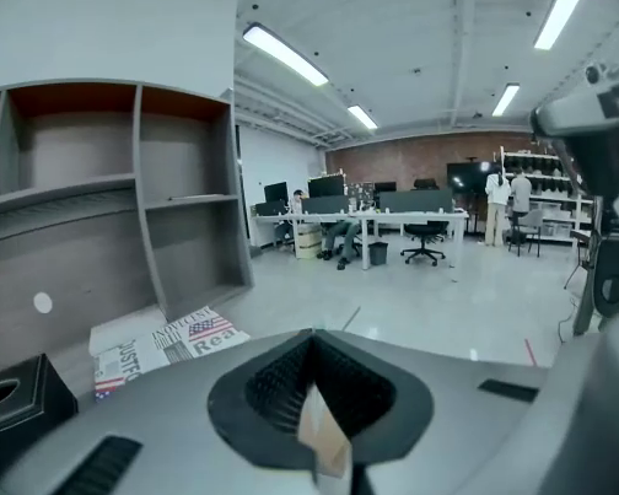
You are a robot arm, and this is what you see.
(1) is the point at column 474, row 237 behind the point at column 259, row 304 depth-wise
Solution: Yes
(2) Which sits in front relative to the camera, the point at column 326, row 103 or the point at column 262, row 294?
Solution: The point at column 262, row 294
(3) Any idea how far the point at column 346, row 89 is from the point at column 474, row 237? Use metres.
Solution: 4.16 metres
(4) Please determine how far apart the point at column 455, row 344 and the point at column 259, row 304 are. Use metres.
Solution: 1.43 metres
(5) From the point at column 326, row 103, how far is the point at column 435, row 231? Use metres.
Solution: 3.06 metres
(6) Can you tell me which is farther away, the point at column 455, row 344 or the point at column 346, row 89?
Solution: The point at column 346, row 89
